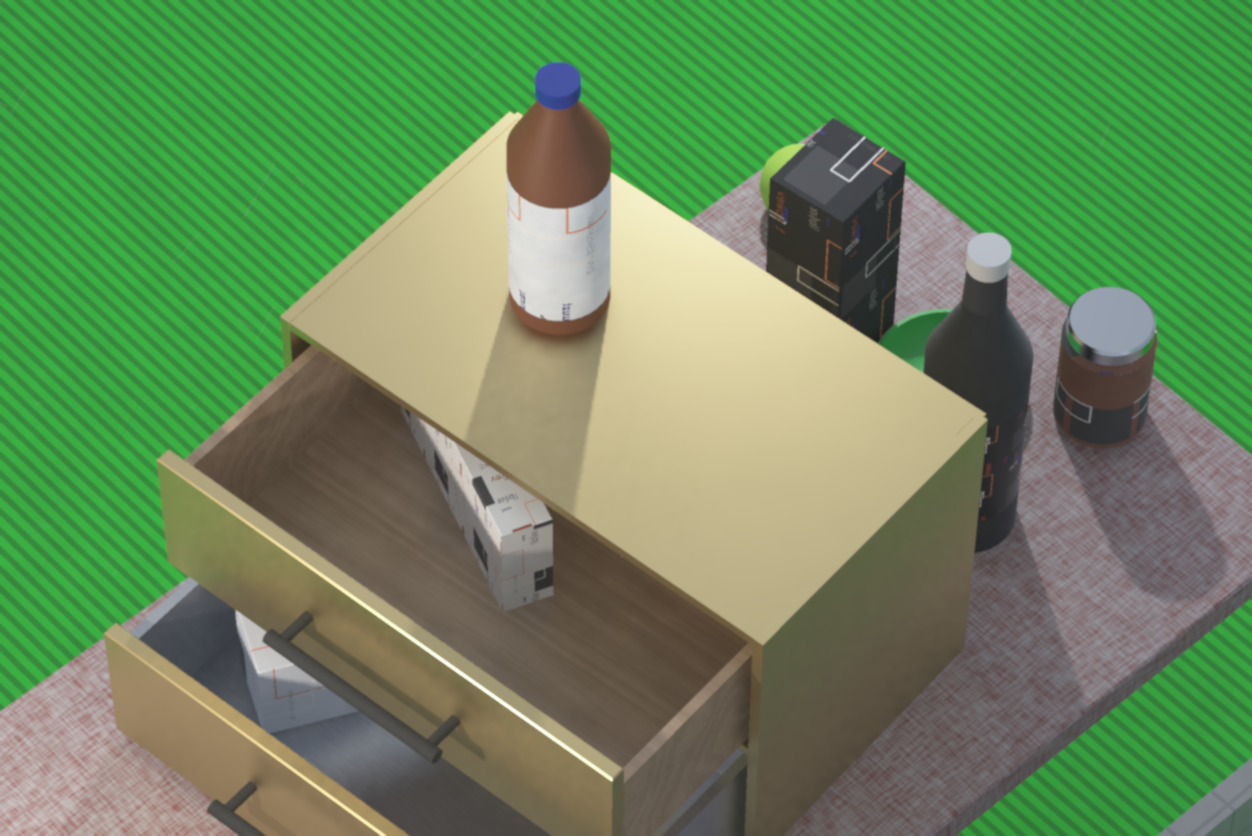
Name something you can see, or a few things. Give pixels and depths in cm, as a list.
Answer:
- jar [1105,367]: 363.6 cm

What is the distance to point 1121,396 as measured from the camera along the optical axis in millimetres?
3660

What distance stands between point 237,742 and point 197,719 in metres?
0.038

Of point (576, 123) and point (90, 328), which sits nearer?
point (576, 123)

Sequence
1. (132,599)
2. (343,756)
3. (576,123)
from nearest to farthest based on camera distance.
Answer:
(576,123) < (343,756) < (132,599)

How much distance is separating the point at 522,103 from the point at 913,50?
37.5 centimetres

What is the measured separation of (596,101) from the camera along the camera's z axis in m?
4.743

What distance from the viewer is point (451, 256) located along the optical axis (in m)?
3.476

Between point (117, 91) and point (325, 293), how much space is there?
4.389 ft

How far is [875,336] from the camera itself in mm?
3746

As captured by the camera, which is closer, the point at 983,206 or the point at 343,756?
the point at 343,756

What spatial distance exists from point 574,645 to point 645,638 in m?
0.048

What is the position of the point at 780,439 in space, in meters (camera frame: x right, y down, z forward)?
(0.103, 0.014, 3.382)

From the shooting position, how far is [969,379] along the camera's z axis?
11.491 feet

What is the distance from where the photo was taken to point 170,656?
353.3cm

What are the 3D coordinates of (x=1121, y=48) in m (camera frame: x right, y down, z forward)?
(0.469, -0.350, 4.785)

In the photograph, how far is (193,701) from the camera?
342.7 cm

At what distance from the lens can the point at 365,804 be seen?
3372mm
